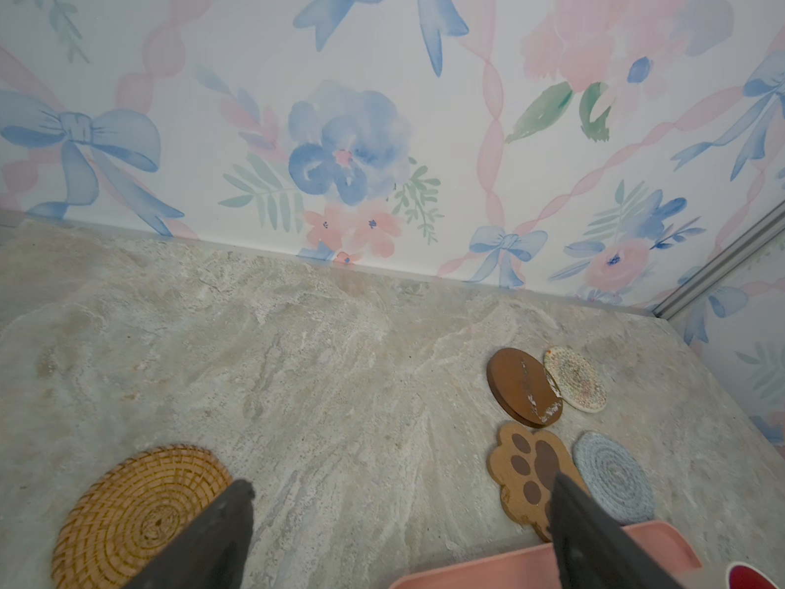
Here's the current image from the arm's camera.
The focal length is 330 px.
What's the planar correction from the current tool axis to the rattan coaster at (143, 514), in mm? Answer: left 182, down 147
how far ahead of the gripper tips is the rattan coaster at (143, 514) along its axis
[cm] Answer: 9
